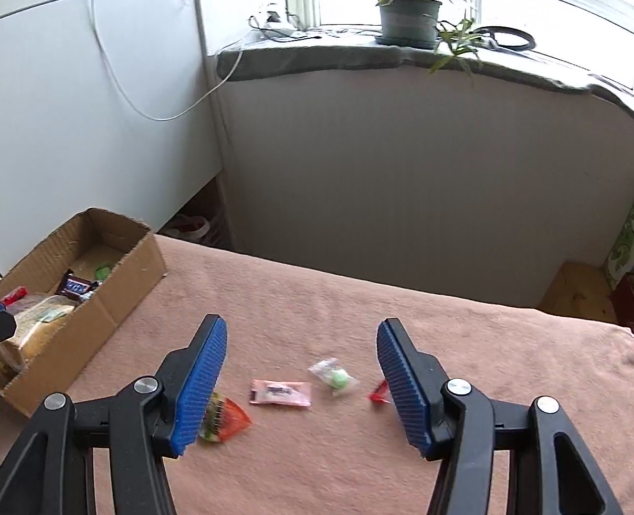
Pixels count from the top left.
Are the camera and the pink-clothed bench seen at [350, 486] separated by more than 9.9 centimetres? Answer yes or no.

yes

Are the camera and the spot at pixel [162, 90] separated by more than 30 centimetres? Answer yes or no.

yes

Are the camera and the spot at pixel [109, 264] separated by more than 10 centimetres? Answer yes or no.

yes

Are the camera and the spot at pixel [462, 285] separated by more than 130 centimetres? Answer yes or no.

no

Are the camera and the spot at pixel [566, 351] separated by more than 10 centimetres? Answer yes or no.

yes

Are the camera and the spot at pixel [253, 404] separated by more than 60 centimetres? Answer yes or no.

no

